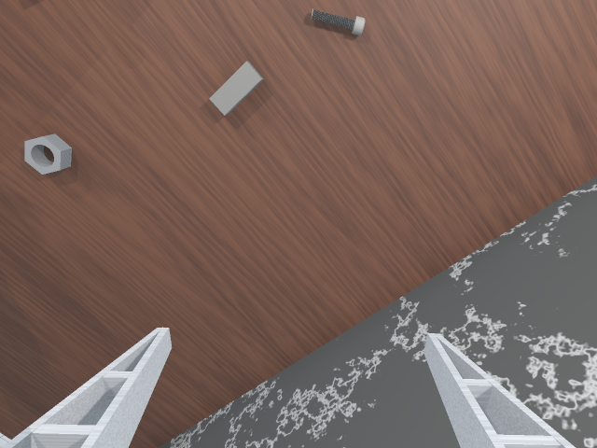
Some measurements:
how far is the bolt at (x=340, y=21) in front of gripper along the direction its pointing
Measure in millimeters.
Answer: About 314 millimeters along the axis.
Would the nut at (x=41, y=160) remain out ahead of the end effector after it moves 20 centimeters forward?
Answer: yes
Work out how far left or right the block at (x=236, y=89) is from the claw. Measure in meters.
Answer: For the block at (x=236, y=89): 0.07 meters to the left.
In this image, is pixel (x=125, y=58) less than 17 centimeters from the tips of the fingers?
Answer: no
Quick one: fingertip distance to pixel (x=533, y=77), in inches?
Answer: About 16 inches straight-line.
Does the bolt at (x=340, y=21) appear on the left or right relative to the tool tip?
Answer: Right!
